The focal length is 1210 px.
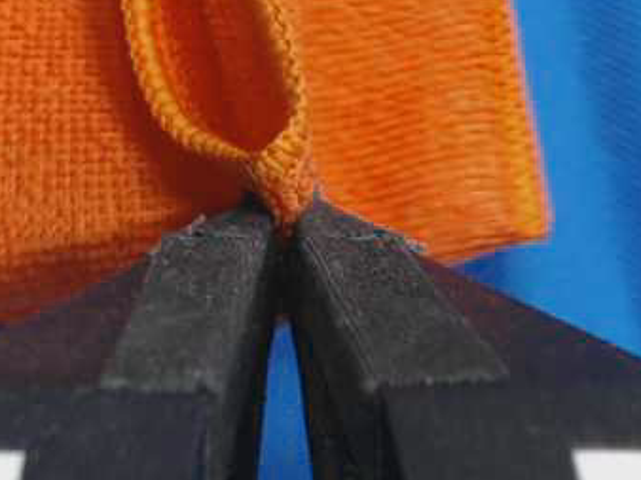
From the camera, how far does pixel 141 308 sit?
0.331ft

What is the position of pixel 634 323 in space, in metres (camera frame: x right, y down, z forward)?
(0.047, 0.013, 0.187)

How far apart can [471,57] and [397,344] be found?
0.097 meters

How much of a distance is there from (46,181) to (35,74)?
16mm

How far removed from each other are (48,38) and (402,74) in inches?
2.08

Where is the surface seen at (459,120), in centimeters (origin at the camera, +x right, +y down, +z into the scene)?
(2.1, -1.8, 18.0)

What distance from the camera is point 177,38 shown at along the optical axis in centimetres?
17.1

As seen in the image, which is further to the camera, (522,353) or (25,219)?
(25,219)

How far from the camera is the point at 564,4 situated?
197mm

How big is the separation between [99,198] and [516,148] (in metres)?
0.062

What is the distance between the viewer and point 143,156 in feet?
0.557

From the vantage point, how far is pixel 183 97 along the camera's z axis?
17.0 centimetres

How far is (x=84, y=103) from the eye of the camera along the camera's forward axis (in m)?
0.171

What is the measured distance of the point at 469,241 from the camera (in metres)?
0.179

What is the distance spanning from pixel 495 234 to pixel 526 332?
0.085 metres

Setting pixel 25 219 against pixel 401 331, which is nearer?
pixel 401 331

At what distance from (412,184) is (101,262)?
0.153 ft

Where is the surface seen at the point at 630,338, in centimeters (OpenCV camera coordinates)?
(4.7, 1.5, 18.6)

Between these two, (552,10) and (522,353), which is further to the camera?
(552,10)

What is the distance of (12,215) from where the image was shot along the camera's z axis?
169 mm

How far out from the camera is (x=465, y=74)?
181mm
